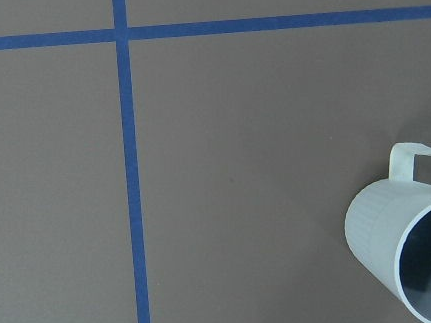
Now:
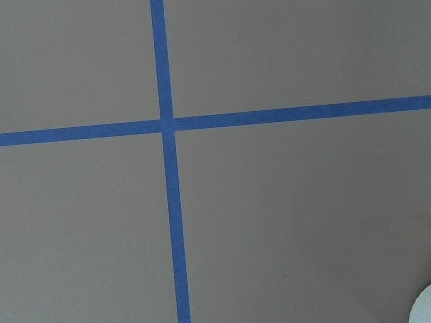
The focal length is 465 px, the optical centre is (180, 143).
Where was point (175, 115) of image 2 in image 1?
[128, 24]
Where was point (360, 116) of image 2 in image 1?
[305, 28]
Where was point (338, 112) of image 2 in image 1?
[284, 24]
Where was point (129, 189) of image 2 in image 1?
[83, 96]
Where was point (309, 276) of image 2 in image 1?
[254, 180]
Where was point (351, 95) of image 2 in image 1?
[297, 8]
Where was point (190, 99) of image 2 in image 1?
[143, 9]
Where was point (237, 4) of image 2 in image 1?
out of view
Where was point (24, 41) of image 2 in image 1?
out of view
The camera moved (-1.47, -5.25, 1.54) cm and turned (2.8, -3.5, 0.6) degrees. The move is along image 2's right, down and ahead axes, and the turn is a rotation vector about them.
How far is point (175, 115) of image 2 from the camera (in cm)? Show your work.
In image 1: (128, 24)
Lens distortion: small
Corrected for the turn = (128, 24) rotated by (-2.8, 3.5, -0.6) degrees = (156, 49)
Parallax in y = 49 - 115 = -66 px
Pixels from centre = 49 - 143 = -94 px
Depth = (focal length * move down - pixels from centre * move ahead) / parallax = (465 * (-5.25) - (-94) * 1.54) / (-66) = (-2441.25 - (-144.76)) / (-66) = -2296.49 / (-66) = 34.8 cm
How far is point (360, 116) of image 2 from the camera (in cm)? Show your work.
In image 1: (305, 28)
Lens distortion: small
Corrected for the turn = (305, 28) rotated by (-2.8, 3.5, -0.6) degrees = (333, 49)
Parallax in y = 49 - 116 = -67 px
Pixels from centre = 49 - 143 = -94 px
Depth = (focal length * move down - pixels from centre * move ahead) / parallax = (465 * (-5.25) - (-94) * 1.54) / (-67) = (-2441.25 - (-144.76)) / (-67) = -2296.49 / (-67) = 34.3 cm
